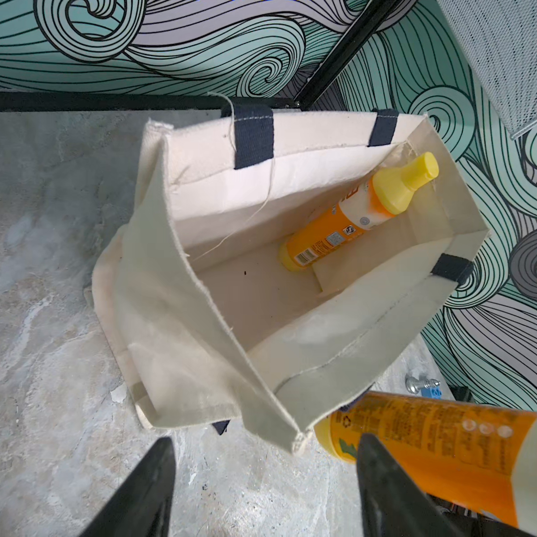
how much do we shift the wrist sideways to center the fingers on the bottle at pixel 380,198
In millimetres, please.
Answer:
right: 129mm
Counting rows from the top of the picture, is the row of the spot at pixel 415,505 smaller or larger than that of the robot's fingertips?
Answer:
larger
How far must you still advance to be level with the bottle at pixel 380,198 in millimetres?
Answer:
about 276mm
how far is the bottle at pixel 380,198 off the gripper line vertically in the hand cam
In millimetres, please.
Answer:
up: 6mm
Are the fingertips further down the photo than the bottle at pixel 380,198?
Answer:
yes
